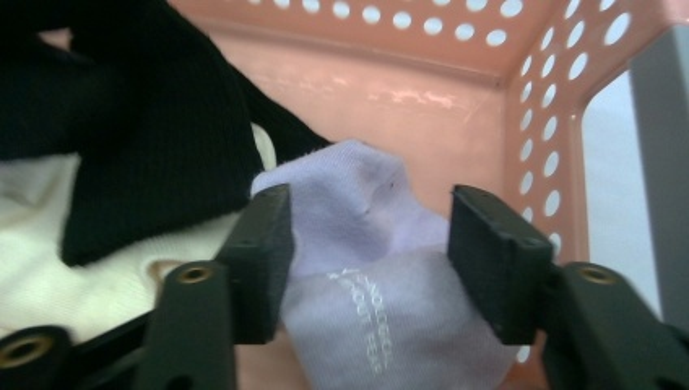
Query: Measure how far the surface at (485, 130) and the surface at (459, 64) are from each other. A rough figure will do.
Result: Roughly 38 mm
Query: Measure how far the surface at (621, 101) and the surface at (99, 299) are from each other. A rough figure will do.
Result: Roughly 243 mm
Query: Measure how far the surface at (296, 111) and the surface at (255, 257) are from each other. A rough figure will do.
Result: Roughly 116 mm
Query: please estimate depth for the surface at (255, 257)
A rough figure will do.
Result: Roughly 65 mm
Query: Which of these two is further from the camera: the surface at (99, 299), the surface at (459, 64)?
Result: The surface at (459, 64)
